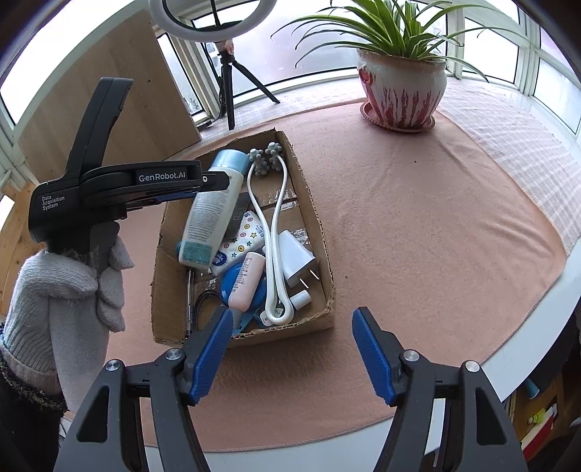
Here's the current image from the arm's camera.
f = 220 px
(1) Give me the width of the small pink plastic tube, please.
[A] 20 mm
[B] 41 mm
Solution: [A] 20 mm
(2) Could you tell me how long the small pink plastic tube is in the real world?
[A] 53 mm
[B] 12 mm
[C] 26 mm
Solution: [A] 53 mm
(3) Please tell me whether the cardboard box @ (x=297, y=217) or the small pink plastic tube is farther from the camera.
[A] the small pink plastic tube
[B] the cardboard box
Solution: [B] the cardboard box
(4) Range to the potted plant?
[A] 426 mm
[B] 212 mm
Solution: [B] 212 mm
